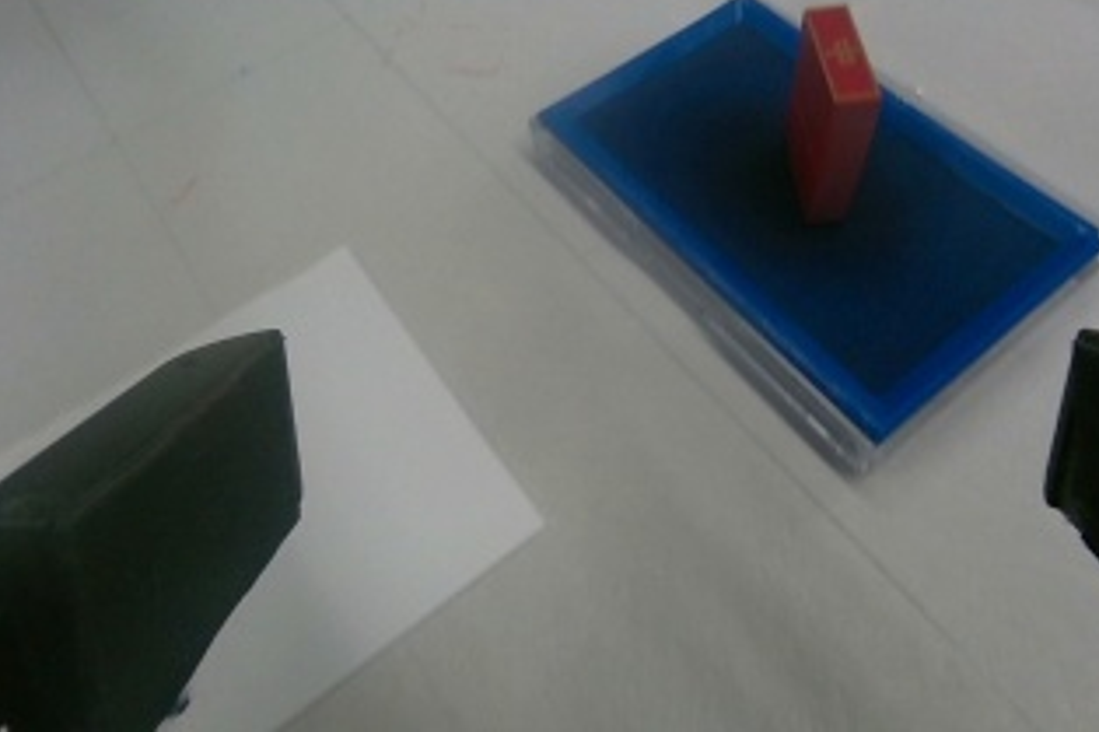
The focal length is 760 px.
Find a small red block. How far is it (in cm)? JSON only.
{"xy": [834, 92], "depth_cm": 16.3}
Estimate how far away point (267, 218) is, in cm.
23.5
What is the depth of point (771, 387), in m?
0.190
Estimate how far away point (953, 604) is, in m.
0.162
